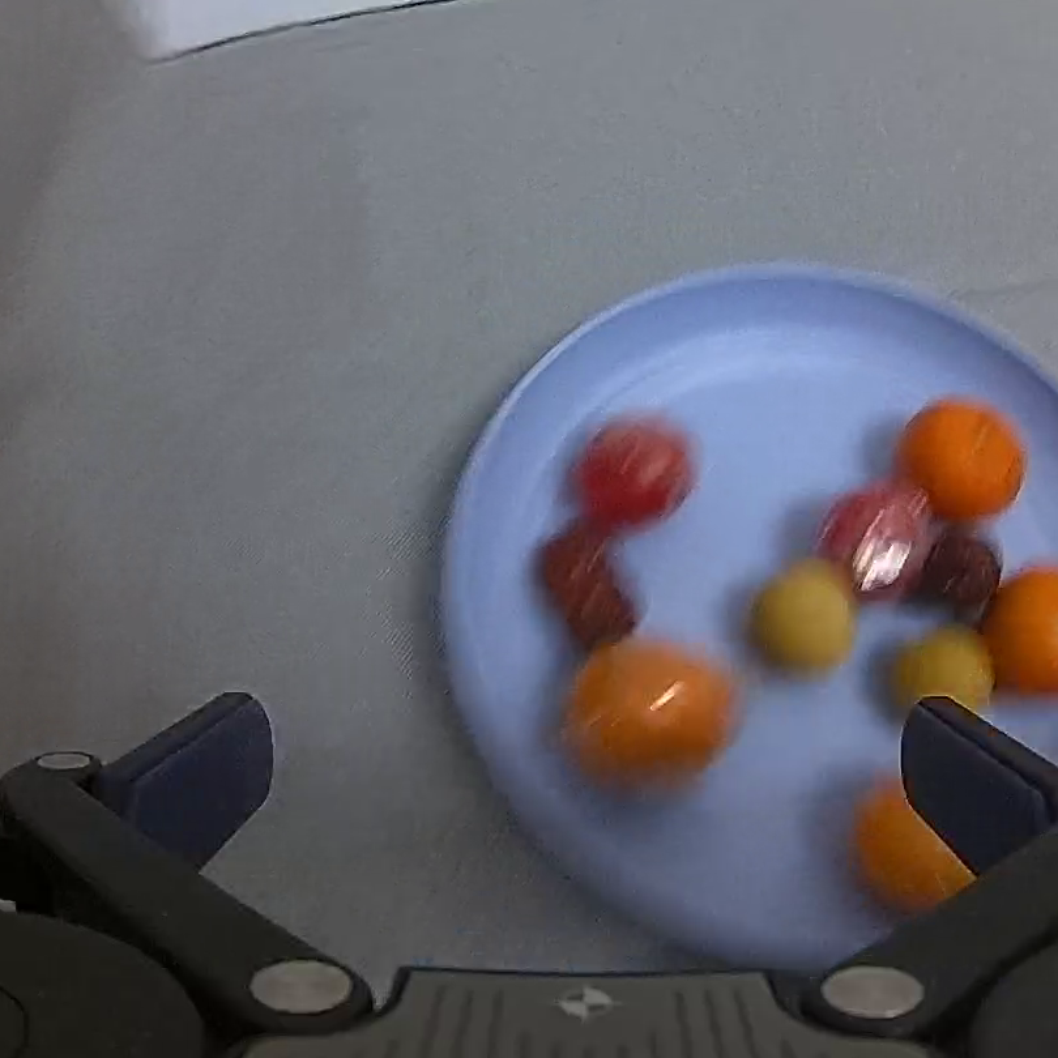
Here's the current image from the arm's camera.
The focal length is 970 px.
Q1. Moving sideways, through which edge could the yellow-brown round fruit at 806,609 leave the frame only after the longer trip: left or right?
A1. Left.

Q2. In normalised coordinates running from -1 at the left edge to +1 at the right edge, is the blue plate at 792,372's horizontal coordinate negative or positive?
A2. Positive.

